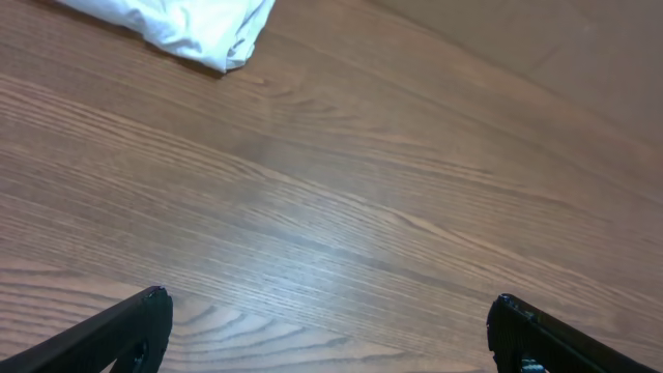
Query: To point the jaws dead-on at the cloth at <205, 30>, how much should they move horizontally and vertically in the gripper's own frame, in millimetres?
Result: It's 147 millimetres to the left and 65 millimetres up.
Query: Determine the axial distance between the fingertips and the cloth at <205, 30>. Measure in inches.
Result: Roughly 14.0 inches ahead of the tips.
